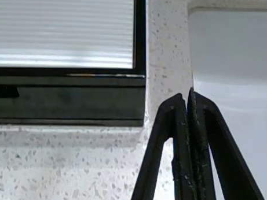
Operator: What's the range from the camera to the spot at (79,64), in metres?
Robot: About 0.249 m
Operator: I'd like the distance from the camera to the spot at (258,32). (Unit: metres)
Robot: About 0.405 m
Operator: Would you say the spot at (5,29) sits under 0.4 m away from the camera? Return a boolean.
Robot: True
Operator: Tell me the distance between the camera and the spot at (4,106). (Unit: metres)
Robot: About 0.276 m
